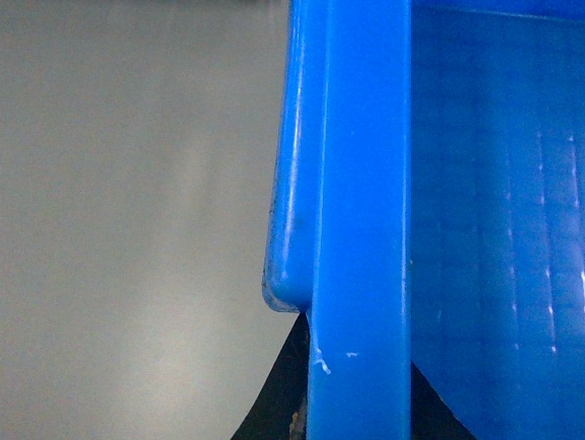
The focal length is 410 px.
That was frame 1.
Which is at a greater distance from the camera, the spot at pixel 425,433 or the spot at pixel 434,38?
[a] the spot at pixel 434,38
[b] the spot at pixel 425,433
a
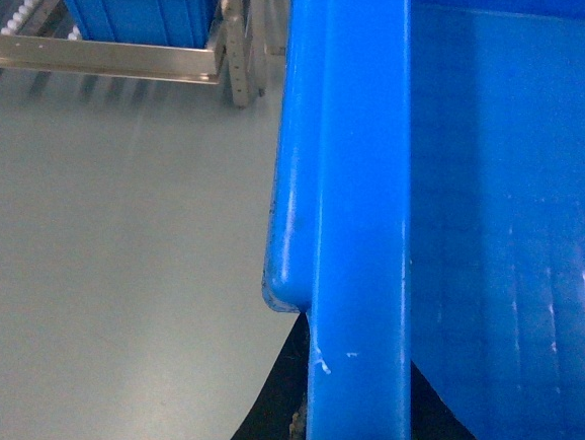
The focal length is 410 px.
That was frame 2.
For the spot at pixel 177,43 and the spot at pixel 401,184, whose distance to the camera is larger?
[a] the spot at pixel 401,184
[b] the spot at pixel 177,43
b
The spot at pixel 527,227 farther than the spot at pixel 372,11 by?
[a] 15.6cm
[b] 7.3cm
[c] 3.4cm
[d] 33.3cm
a
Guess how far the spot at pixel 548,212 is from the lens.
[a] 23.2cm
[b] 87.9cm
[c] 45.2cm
a
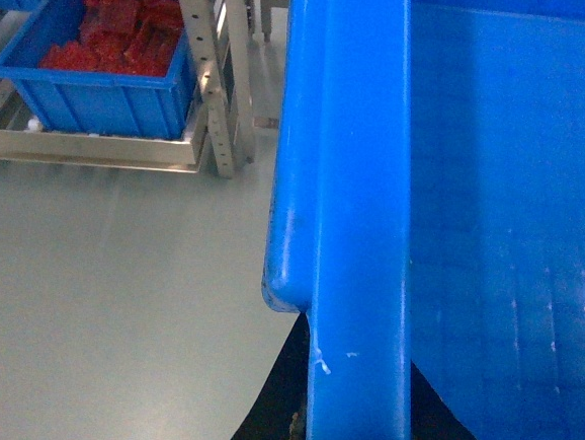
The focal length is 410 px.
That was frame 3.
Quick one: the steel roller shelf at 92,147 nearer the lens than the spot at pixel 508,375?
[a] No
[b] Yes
a
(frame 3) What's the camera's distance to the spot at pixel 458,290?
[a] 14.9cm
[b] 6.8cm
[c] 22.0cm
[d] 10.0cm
c
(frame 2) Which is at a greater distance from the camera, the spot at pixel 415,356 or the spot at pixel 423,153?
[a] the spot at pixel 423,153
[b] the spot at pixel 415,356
a
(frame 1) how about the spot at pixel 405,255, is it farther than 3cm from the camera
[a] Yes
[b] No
a
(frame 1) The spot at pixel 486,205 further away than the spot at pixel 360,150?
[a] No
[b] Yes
b
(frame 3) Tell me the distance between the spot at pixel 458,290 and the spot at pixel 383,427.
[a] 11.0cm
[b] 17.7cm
b
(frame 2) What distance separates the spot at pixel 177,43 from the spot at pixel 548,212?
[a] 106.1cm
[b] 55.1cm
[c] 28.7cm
a
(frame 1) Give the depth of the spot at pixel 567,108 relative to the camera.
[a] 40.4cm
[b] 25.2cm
b
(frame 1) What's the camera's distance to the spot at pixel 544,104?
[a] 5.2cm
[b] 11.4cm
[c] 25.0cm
c
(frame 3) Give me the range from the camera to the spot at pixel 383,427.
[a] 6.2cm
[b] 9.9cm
a
